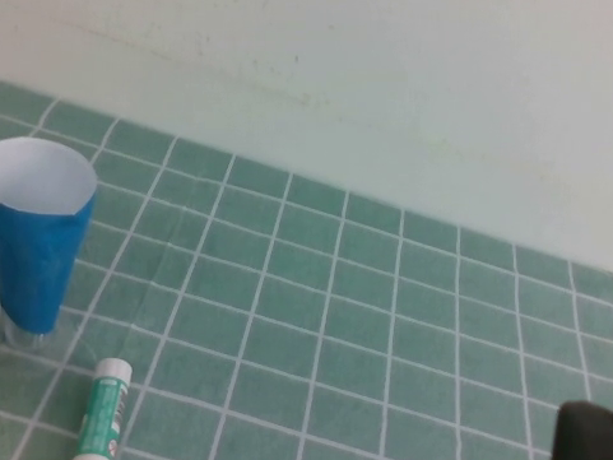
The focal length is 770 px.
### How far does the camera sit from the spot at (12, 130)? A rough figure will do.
Approx. 22 inches

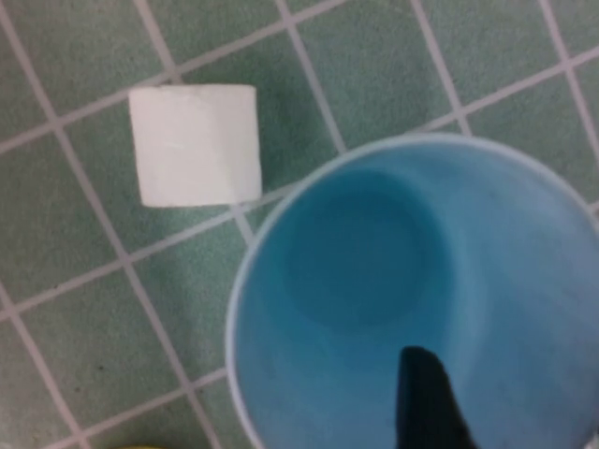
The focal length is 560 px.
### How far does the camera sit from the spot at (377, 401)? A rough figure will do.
Approx. 6 inches

